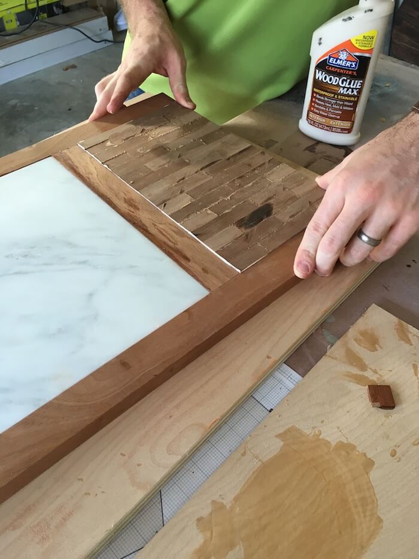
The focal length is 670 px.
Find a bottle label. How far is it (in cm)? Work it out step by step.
Position in the image: (340, 83)
Opposite edges: (321, 129), (362, 33)
Size in the image = √((362 - 321)² + (129 - 33)²) = 104 px
Physical size ≈ 12.0 cm
Distance from the camera = focal length · physical size / size in the image = 670 · 12.0 / 104 = 77.3 cm
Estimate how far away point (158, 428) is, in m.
0.563
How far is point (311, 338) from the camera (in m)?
0.634
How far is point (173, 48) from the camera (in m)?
0.846
